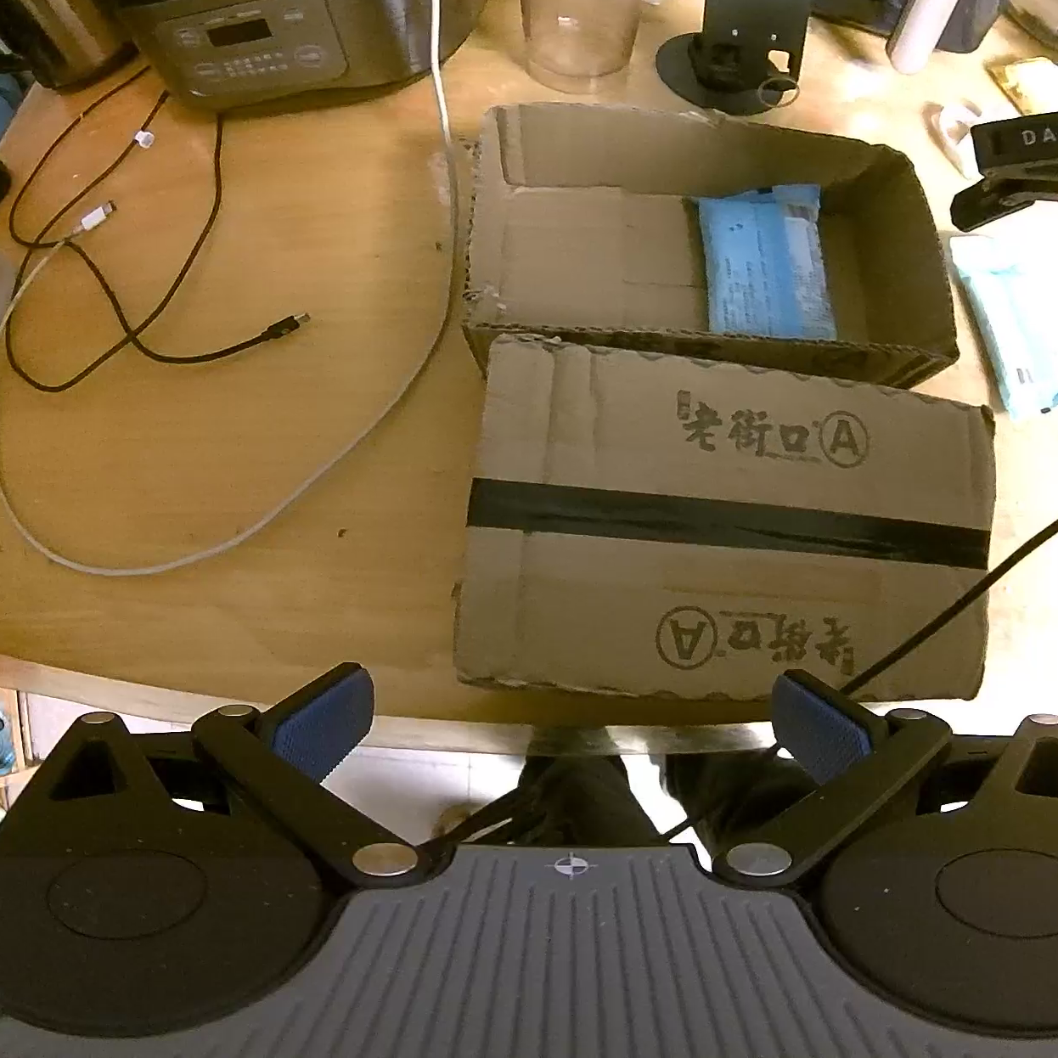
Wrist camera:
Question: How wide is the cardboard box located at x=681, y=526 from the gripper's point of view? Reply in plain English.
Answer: Roughly 12.7 cm.

